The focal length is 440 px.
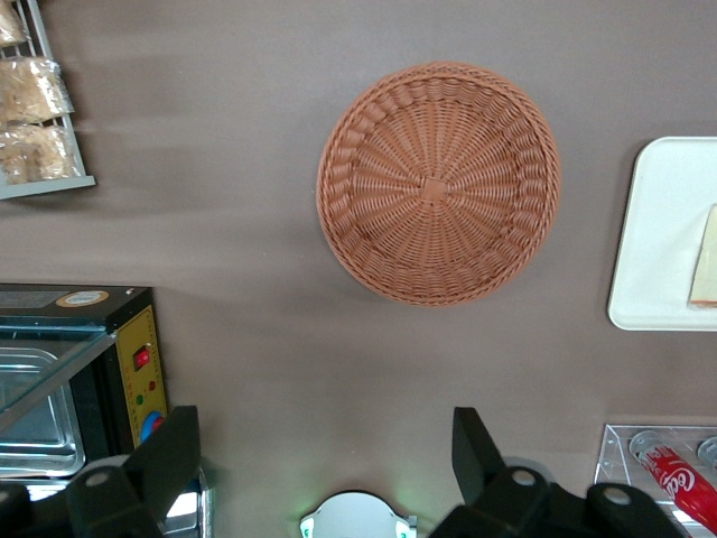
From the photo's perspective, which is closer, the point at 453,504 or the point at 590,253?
the point at 590,253

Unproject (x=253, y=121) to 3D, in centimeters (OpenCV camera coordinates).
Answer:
(-13.9, -19.8, 56.0)

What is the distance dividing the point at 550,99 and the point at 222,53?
41.3 centimetres

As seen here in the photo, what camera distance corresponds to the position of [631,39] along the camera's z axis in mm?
519

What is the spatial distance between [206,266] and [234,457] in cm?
33.2

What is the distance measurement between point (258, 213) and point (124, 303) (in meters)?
0.209

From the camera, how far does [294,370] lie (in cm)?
66.8

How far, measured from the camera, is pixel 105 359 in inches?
20.61

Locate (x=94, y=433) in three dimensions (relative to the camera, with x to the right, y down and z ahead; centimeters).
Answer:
(-34.3, 20.3, 55.4)

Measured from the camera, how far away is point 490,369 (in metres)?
0.657

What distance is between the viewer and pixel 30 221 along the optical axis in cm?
60.9

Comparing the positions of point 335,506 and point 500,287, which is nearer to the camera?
point 500,287

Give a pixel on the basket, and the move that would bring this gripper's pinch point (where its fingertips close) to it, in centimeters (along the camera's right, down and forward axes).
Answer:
[437,183], offset (11.0, -17.1, 39.8)

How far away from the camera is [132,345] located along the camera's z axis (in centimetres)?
57.2

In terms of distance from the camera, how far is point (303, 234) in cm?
60.3

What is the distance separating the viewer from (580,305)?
622 mm

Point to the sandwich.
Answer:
[706, 260]

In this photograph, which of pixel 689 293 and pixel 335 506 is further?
pixel 335 506

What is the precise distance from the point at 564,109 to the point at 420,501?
64.4 cm
